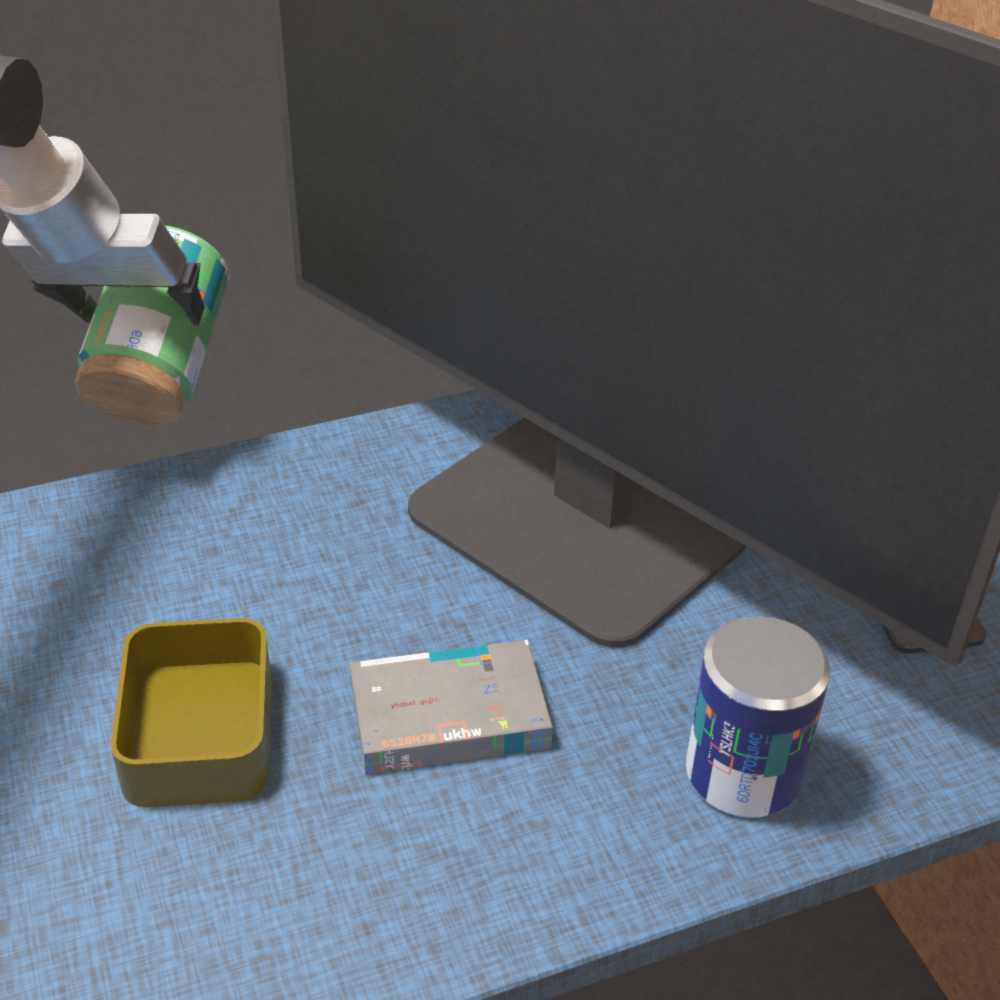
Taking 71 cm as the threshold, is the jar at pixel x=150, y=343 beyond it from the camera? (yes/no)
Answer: Yes.
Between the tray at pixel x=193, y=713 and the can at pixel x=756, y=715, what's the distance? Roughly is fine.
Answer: 37 cm.
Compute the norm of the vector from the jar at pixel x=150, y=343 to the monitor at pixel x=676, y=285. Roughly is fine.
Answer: 39 cm.
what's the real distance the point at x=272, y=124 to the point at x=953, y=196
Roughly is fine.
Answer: 236 cm.
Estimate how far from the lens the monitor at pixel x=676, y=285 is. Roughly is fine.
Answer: 90 cm.
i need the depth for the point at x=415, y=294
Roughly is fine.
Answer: 109 cm.
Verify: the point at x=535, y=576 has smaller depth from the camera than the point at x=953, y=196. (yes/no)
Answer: No.
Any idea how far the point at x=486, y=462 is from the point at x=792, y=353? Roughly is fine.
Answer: 34 cm.
